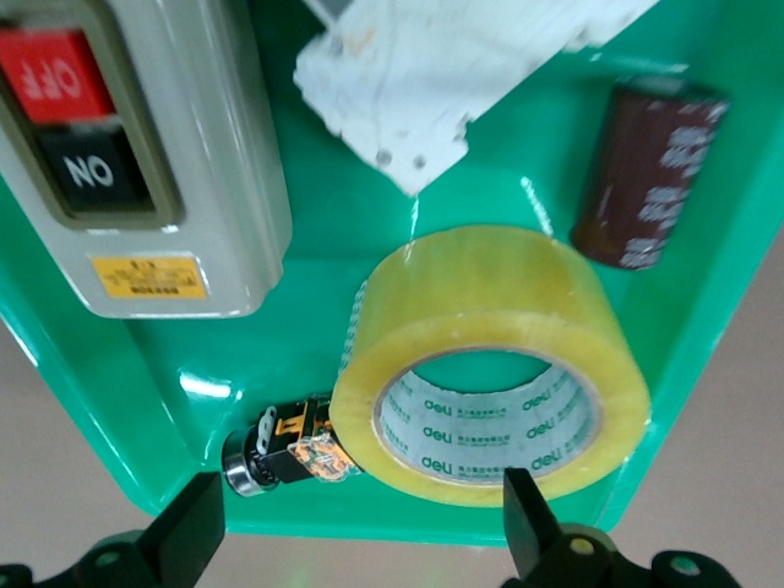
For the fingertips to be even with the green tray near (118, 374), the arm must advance 5.7cm.
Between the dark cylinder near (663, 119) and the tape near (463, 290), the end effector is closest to the tape.
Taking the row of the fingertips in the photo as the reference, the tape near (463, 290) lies above it.
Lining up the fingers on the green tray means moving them 11.9cm to the left and 2.3cm up.
